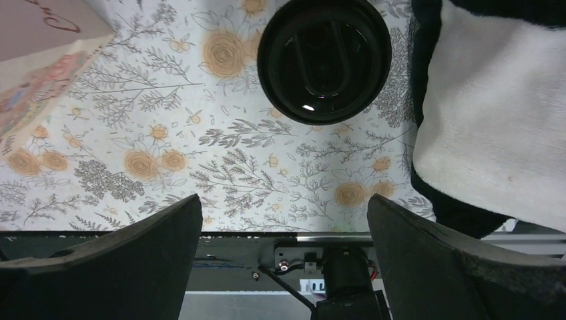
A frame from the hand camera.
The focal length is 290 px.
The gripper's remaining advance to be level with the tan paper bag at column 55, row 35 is 0.126 m.
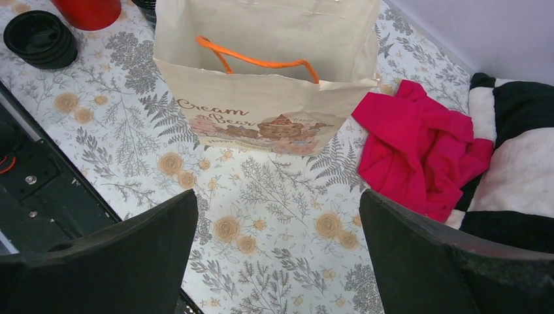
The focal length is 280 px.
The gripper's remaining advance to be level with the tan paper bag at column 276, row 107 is 0.155 m.
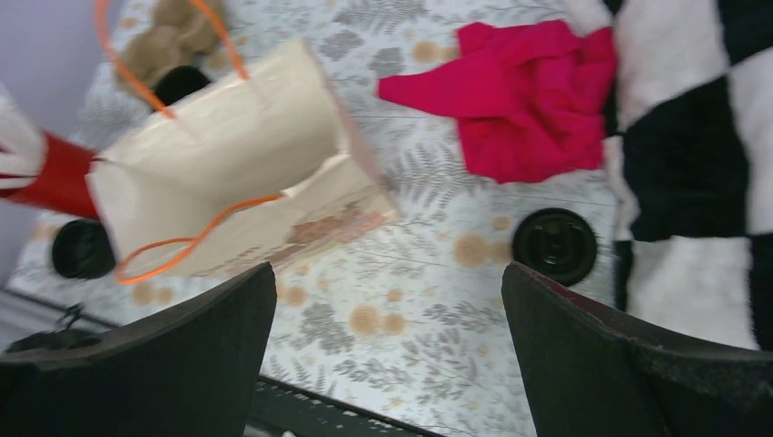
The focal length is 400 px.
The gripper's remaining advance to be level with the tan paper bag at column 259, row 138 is 0.257 m.
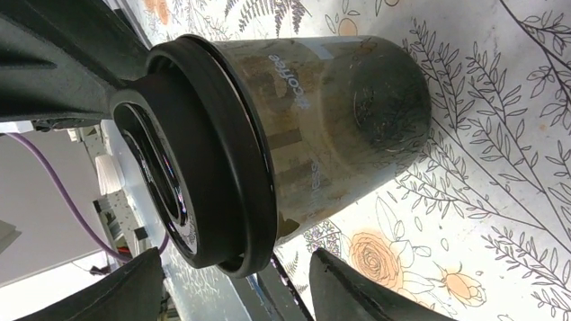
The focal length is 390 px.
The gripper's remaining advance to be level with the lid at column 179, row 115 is 0.011 m.
